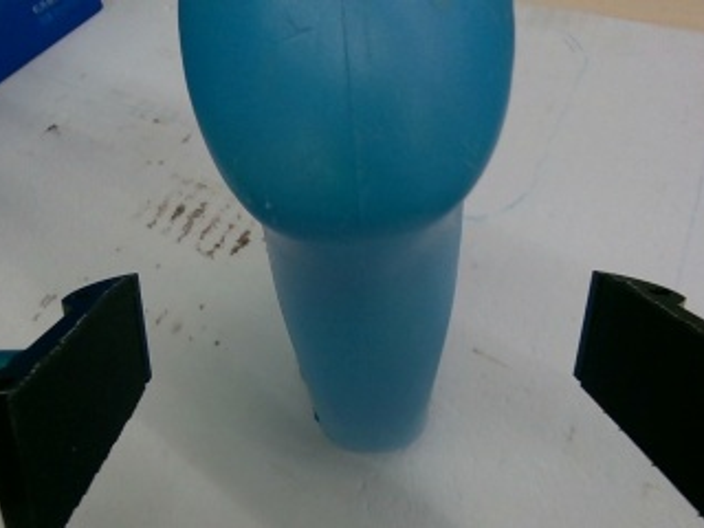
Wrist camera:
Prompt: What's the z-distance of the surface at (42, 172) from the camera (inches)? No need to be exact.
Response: 11

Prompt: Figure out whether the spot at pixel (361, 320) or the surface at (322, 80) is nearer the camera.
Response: surface at (322, 80)

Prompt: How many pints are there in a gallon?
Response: Eight pints.

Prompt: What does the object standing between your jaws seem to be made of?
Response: It seems to be made of smooth plastic.

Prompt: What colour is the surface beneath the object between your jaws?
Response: The surface is white, with some dark marks on it.

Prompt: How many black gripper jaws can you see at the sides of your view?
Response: I can see two black gripper jaws.

